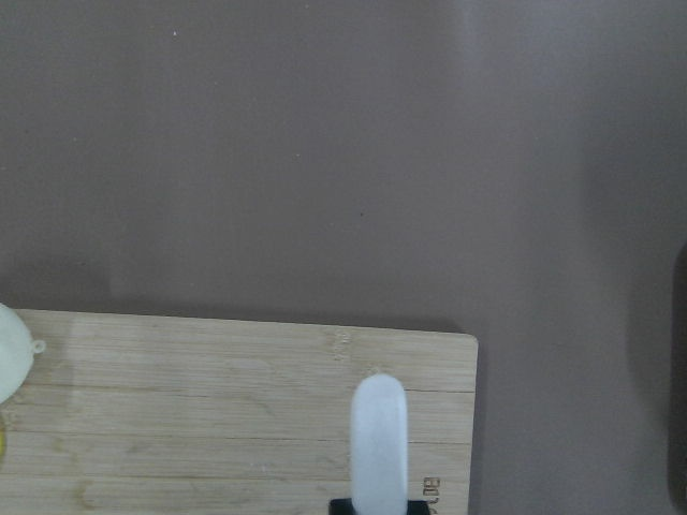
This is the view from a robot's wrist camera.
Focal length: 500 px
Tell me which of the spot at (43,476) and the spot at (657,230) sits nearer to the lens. the spot at (43,476)
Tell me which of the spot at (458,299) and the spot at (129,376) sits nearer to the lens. the spot at (129,376)
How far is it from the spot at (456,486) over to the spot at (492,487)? 3.5 cm
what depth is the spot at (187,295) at 29.4 cm
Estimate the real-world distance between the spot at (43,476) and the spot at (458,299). 25.5 cm
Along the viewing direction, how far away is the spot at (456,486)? 29.6 cm
